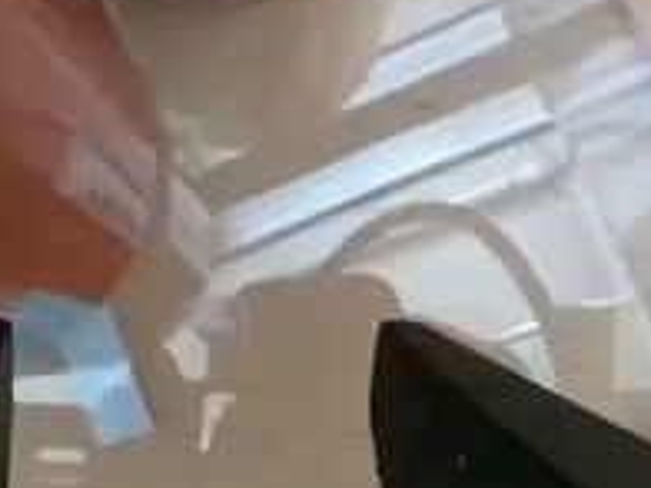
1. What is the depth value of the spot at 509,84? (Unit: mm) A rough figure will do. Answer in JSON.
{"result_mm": 166}
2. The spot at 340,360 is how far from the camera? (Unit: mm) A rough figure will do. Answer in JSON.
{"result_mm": 159}
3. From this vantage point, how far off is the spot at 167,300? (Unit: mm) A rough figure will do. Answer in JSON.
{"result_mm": 159}
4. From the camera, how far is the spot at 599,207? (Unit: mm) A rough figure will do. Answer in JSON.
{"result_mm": 165}
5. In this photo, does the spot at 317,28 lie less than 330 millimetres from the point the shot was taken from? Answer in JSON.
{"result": true}
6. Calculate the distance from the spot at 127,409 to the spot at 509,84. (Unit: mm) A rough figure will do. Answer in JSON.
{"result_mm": 73}
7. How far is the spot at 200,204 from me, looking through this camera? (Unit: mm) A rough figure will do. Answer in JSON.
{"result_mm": 159}
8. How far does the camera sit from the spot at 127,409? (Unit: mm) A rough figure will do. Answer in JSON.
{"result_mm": 159}
